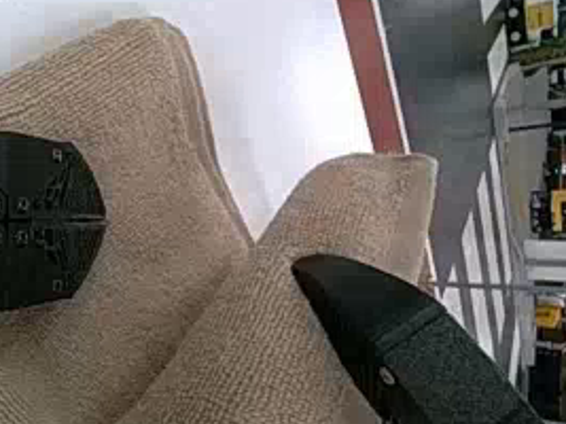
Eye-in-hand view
> Let me know the depth of pixel (437, 34). [metres]
4.12 m
> Distance of pixel (316, 1) from camera < 0.2 m?
nope
> Ranking pixel (488, 266) and pixel (560, 261) by distance from the camera, which comes out farther?
pixel (560, 261)
> Can you tell if pixel (494, 22) is more than 4 m away from the camera?
yep
> Compute the depth of pixel (518, 221) in camera coordinates. [metres]
7.53 m
> Between pixel (560, 261) and pixel (494, 22), how far is it? [metres]
3.66 m
